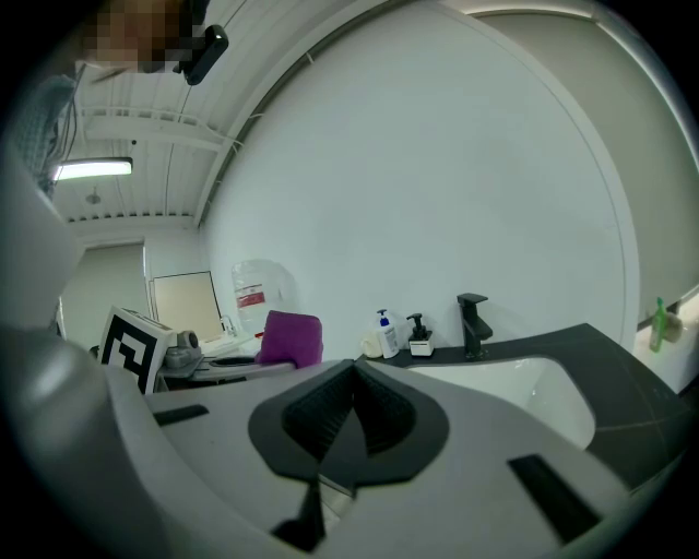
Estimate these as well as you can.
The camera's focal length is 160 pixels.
Input: For this image, is the surface at (369,235) less than 100 centimeters away from the camera? Yes or no?
Output: yes
Input: Given the dispenser at pixel (419,336) and the surface at (205,228), return the one closer to the camera.
Output: the dispenser at pixel (419,336)
Input: Tell me the distance from the viewpoint to the surface at (473,211). Round it.
Output: 41 centimeters
Input: What is the depth value of the surface at (346,323)? Round it.
Output: 74 centimeters
Input: How much distance separates the camera from the surface at (331,153)? Round it.
Output: 67 centimeters
